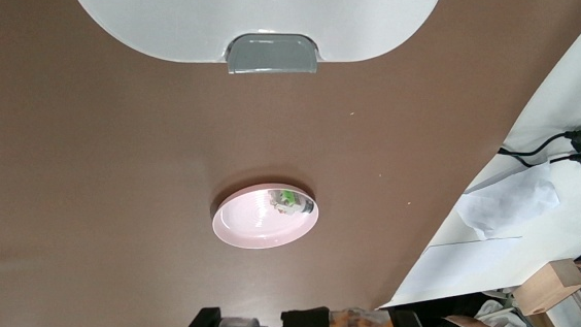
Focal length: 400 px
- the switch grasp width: 26 millimeters.
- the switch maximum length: 61 millimeters.
